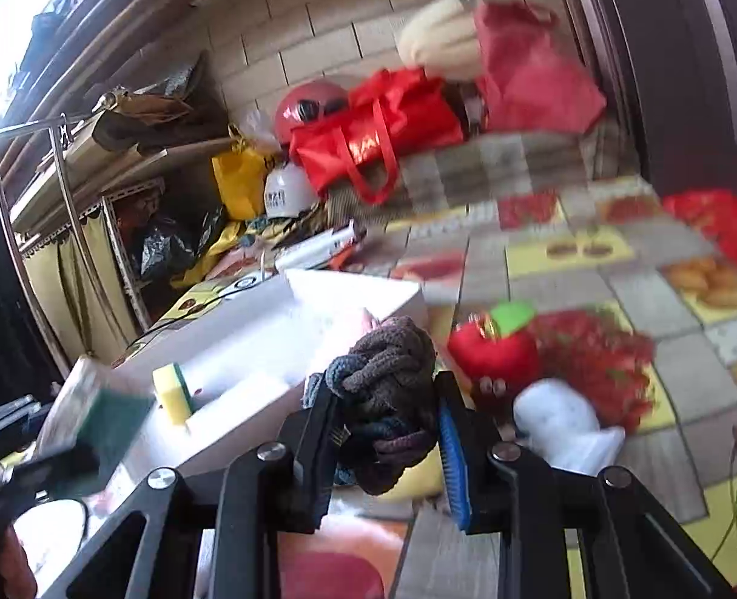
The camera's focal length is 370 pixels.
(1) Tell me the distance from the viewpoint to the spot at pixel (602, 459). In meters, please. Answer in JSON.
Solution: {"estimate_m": 0.127}
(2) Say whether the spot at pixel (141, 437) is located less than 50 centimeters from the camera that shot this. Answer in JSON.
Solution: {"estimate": true}
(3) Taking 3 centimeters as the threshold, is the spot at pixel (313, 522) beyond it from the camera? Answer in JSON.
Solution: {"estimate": true}
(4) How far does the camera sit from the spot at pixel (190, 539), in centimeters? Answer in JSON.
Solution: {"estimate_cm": 5.8}
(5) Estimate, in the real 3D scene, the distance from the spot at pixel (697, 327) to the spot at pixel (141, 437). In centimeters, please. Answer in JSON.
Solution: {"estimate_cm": 49.6}
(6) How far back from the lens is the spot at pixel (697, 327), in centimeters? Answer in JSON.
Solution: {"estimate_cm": 20.4}
